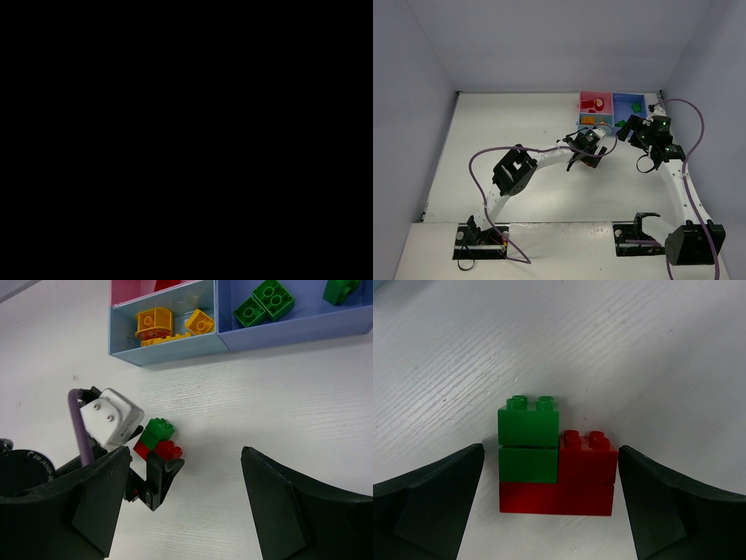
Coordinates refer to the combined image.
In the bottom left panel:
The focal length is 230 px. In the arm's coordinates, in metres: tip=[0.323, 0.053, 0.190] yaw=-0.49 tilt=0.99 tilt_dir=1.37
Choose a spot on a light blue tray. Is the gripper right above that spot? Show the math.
Light blue tray: at (169, 354)
Where the gripper would land: (242, 442)
Offset right in the image ≈ -0.099 m
Offset up in the image ≈ 0.132 m
Image right, in the arm's axes = (cos(yaw), sin(yaw)) = (cos(-0.49), sin(-0.49)) = (0.882, -0.471)
Image up, in the arm's axes = (-sin(yaw), cos(yaw)) = (0.471, 0.882)
Move = offset right × image right + offset up × image up = -0.099 × (0.882, -0.471) + 0.132 × (0.471, 0.882) = (-0.025, 0.163) m
Target = tip + move = (0.323, 0.053) + (-0.025, 0.163) = (0.298, 0.216) m
Distance to move = √((-0.025)² + 0.163²) = 0.165 m
Lined up (within 0.02 m)? 0.165 ≥ 0.02, so no
